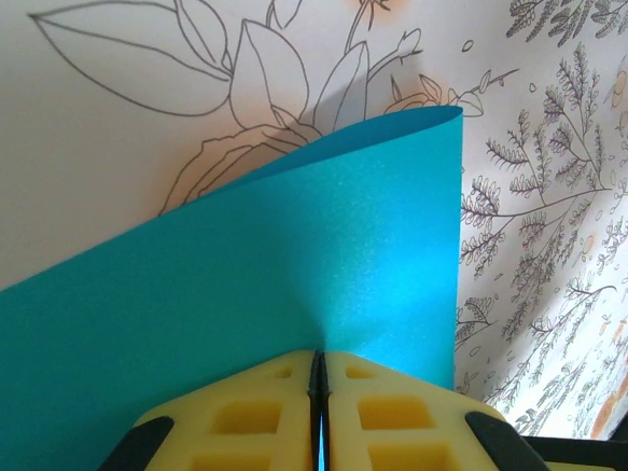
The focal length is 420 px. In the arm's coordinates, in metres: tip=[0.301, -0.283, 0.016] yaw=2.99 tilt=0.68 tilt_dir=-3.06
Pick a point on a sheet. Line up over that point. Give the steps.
Sheet: at (285, 280)
Where the gripper would land: (314, 366)
Gap right in the picture: about -0.009 m
Gap up in the picture: about 0.026 m
Picture right, in the arm's axes = (cos(yaw), sin(yaw)) = (cos(2.99), sin(2.99)) = (-0.989, 0.151)
Picture up, in the arm's axes = (-sin(yaw), cos(yaw)) = (-0.151, -0.989)
Move = gap right * picture right + gap up * picture up = -0.009 * (-0.989, 0.151) + 0.026 * (-0.151, -0.989) = (0.005, -0.027) m
New position = tip + move = (0.301, -0.283) + (0.005, -0.027) = (0.306, -0.310) m
Length of the move = sqrt(0.005^2 + (-0.027)^2) = 0.027 m
Lined up before moving (within 0.02 m)? 0.027 >= 0.02, so no
